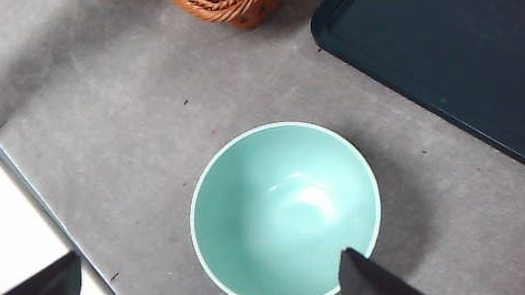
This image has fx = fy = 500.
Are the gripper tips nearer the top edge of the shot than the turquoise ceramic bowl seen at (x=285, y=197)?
No.
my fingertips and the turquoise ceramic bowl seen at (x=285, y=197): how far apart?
Approx. 246 mm.
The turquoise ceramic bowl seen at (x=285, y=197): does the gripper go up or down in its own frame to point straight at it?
Down.
